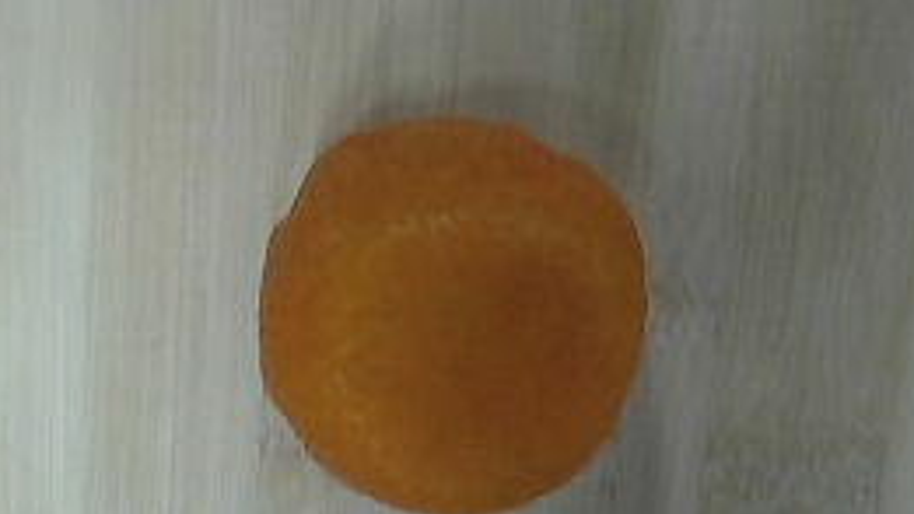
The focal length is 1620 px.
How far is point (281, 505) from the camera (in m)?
0.307
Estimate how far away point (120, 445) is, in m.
0.305
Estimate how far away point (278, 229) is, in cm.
28.9
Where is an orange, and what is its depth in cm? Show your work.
Pixel: (453, 270)
Opposite edges: (423, 513), (480, 118)
Apparent size = √((480 - 423)² + (513 - 118)²) = 399 px
Physical size ≈ 6.8 cm
Distance from the camera = focal length · physical size / apparent size = 1620 · 6.8 / 399 = 27.6 cm
